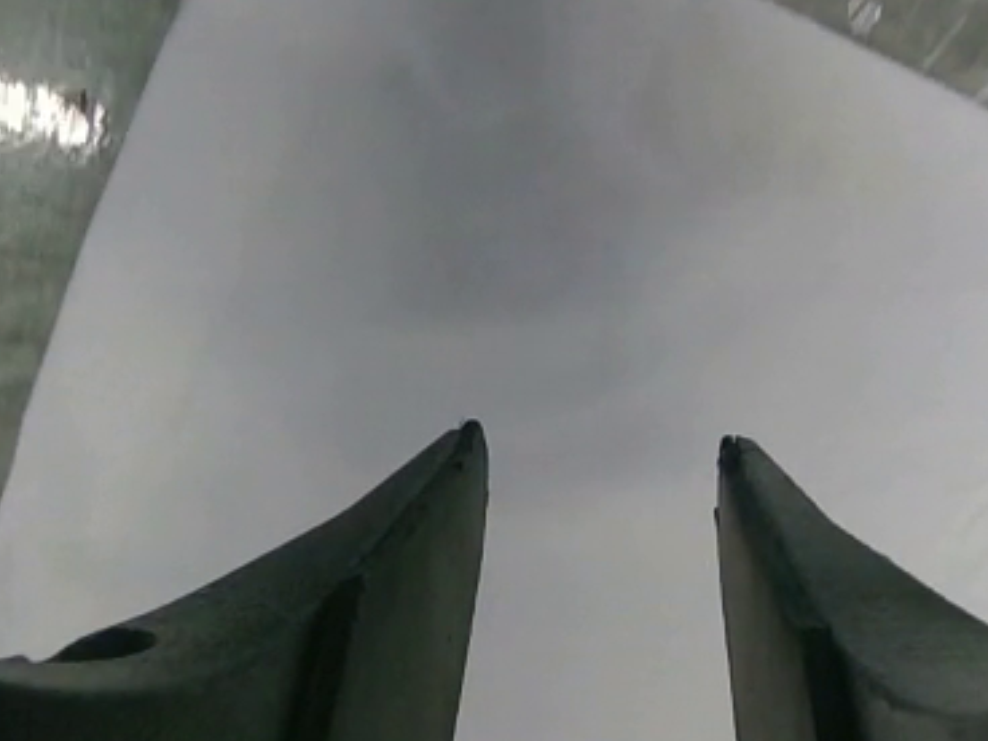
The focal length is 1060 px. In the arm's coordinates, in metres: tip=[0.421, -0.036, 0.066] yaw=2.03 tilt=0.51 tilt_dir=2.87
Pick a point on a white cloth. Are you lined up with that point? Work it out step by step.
White cloth: pixel (468, 157)
Going straight down, the gripper lands at: (510, 296)
Error right in the picture: about -0.005 m
Error up in the picture: about 0.028 m
Picture right, in the arm's axes = (cos(yaw), sin(yaw)) = (cos(2.03), sin(2.03)) = (-0.443, 0.896)
Picture up, in the arm's axes = (-sin(yaw), cos(yaw)) = (-0.896, -0.443)
Move = error right * picture right + error up * picture up = -0.005 * (-0.443, 0.896) + 0.028 * (-0.896, -0.443) = (-0.023, -0.017) m
New position = tip + move = (0.421, -0.036) + (-0.023, -0.017) = (0.398, -0.053) m
Distance to move = sqrt((-0.023)^2 + (-0.017)^2) = 0.029 m
Lined up (within 0.02 m)? 0.029 >= 0.02, so no
